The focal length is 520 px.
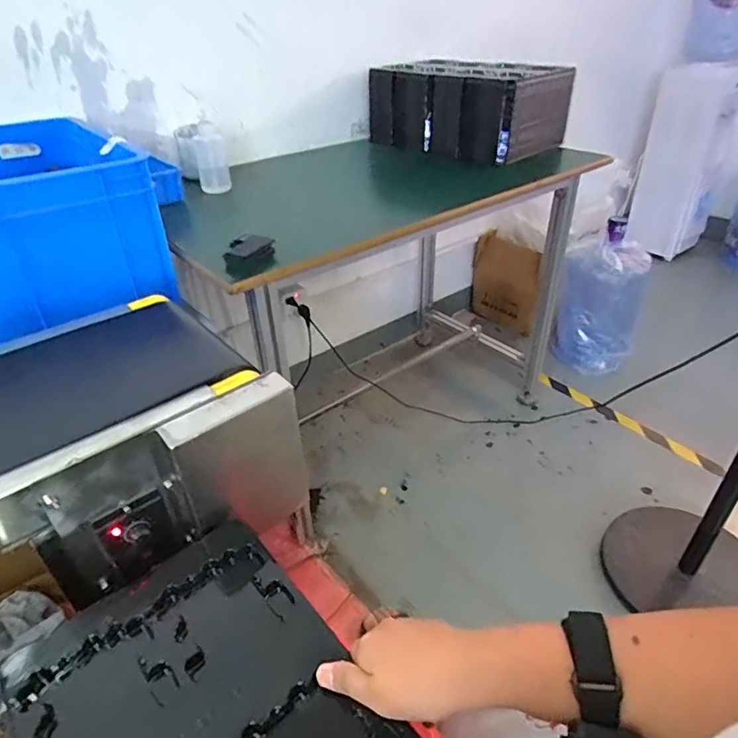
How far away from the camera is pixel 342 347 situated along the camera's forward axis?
1970 mm

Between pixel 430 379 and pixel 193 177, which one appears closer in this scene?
pixel 193 177

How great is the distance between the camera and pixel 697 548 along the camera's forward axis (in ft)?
3.712

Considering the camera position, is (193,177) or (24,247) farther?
(193,177)

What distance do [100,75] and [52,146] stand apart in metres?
0.166

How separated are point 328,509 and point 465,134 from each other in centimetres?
97.8

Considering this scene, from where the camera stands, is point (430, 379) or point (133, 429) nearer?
point (133, 429)

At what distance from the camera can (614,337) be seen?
71.39 inches

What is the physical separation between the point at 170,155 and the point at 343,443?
2.928ft

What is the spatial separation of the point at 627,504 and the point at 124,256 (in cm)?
130.3

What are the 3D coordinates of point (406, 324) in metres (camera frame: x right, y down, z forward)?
(0.140, -0.167, 1.956)

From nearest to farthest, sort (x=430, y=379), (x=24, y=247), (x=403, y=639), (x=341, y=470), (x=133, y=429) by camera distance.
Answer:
(x=403, y=639) < (x=133, y=429) < (x=24, y=247) < (x=341, y=470) < (x=430, y=379)

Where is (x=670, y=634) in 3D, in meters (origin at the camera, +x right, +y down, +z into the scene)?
(0.183, 0.162, 0.318)

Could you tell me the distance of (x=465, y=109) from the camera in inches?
46.00

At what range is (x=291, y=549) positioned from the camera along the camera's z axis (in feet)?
4.114

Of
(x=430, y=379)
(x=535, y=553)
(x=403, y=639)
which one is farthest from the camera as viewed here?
(x=430, y=379)

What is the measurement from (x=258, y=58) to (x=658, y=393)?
66.04 inches

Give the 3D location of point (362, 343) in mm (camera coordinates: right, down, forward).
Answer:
(-24, -96, 1976)

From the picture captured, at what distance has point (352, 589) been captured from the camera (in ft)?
3.963

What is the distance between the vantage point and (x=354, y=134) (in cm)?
143.1

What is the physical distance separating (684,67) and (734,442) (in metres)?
1.517

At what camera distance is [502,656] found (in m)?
0.331

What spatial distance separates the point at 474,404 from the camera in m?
1.775
